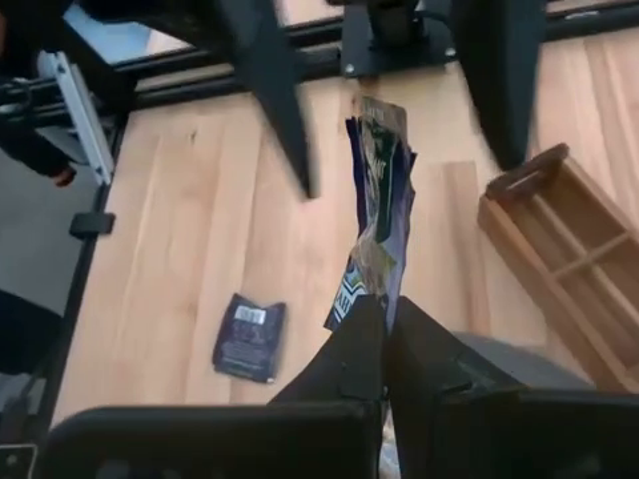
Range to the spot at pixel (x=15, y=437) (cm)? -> 41.2 cm
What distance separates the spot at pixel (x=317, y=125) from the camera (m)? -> 0.481 m
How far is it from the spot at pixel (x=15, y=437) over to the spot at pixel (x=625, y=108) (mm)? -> 644 mm
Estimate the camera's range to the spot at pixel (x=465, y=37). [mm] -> 128 mm
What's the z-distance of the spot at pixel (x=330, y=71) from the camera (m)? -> 0.494 m
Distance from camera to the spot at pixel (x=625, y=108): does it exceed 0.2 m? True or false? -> true
